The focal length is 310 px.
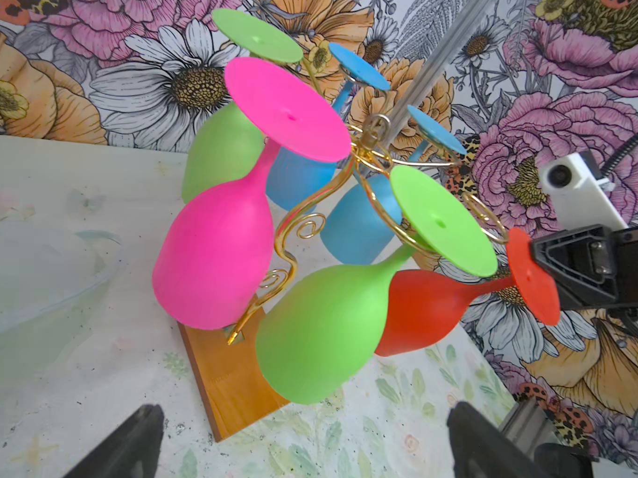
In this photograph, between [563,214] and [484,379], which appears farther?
[484,379]

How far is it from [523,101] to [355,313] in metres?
0.755

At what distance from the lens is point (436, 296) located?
30.0 centimetres

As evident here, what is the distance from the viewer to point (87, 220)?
44.0cm

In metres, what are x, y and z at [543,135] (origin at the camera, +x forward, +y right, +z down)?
(0.708, 0.487, -0.210)

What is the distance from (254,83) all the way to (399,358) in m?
0.552

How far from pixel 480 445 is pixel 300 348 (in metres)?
0.150

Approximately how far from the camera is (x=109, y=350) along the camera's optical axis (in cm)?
35.5

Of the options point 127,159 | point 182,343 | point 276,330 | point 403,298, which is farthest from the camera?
point 127,159

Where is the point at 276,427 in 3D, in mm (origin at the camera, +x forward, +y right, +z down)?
(402, -56, 229)

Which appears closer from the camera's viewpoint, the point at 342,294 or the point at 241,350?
the point at 342,294

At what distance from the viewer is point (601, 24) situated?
63.3cm

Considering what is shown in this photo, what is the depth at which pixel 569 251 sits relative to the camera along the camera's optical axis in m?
0.298

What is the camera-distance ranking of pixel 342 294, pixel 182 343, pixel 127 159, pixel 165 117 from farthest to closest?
pixel 165 117 > pixel 127 159 > pixel 182 343 > pixel 342 294

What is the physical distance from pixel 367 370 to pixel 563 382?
1.623 feet

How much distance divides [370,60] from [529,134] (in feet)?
1.271

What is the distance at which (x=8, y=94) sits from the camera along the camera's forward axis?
0.440 metres

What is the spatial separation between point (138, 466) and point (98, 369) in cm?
34.1

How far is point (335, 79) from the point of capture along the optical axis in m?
0.731

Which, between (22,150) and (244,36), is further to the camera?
(22,150)

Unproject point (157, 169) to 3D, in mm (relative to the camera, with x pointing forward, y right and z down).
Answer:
(569, -298, -118)

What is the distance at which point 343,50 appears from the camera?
0.342 m

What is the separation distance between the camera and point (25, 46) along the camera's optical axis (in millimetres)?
414
